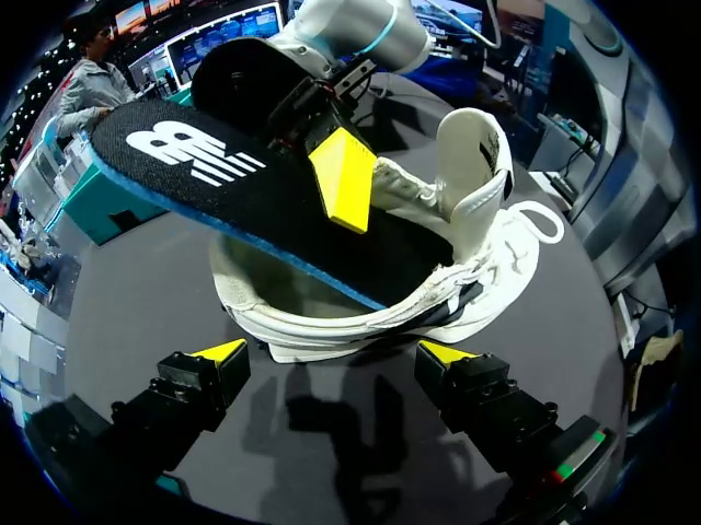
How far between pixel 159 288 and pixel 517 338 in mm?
425

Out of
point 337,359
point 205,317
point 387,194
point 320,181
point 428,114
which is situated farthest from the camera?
point 428,114

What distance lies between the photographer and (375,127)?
0.390m

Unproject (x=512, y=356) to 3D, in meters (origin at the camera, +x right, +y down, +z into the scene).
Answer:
(0.167, 0.093, 0.170)

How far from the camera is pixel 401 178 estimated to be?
0.421 feet

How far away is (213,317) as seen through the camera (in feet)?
0.692

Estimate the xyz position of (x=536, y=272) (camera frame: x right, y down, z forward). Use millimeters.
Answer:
(238, 14, 212)

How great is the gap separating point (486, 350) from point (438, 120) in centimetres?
46.5

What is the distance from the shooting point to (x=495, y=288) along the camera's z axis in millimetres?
157

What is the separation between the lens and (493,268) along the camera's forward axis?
15.1 cm

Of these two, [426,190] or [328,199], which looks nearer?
[328,199]

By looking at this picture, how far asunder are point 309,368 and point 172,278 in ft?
0.689

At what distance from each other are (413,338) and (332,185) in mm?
159

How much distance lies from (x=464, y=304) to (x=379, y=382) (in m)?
0.094

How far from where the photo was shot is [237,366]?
3.30 inches

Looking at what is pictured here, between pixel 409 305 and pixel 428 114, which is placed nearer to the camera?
pixel 409 305

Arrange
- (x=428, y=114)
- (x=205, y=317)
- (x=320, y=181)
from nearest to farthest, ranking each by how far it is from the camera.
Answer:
(x=320, y=181), (x=205, y=317), (x=428, y=114)

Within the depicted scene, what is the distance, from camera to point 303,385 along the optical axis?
176 mm

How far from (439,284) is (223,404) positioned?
117mm

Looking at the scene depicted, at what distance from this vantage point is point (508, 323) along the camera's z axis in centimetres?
18.8

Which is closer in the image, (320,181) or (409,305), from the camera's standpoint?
(320,181)

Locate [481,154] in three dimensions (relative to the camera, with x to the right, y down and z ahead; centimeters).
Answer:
(7.5, -5.8, 10.0)

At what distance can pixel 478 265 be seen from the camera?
0.412 ft
